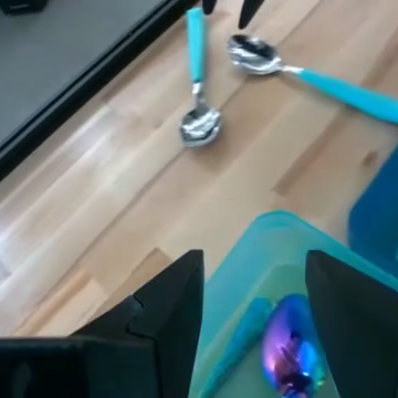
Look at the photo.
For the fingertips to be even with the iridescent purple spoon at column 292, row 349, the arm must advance 7.7 cm.
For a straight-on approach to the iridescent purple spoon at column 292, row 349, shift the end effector 3.2 cm to the right and 10.2 cm down.
